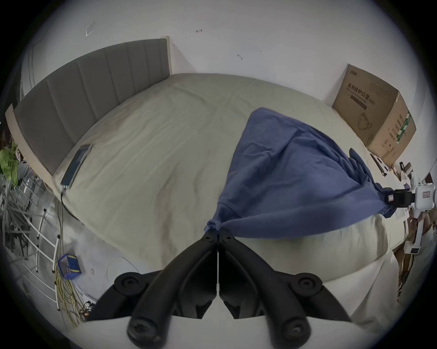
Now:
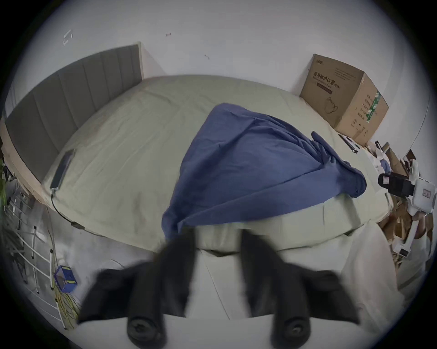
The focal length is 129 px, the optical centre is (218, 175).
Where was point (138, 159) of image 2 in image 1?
[167, 166]
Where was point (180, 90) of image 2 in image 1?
[213, 89]
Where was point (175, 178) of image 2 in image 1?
[214, 197]
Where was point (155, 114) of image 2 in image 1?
[187, 114]
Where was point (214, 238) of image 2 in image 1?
hidden
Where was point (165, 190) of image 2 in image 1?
[201, 212]
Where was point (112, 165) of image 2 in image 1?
[135, 169]
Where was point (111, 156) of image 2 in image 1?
[133, 158]
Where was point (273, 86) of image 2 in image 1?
[306, 93]
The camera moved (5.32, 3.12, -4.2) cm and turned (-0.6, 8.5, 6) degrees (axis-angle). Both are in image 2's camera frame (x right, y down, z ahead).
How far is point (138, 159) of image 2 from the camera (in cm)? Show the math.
Same point in image 1: (167, 166)
Lens distortion: too large to triangulate
Estimated depth ≈ 27.2 cm
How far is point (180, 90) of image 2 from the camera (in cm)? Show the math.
Same point in image 1: (213, 89)
Lens distortion: too large to triangulate
Estimated depth ≈ 57.2 cm
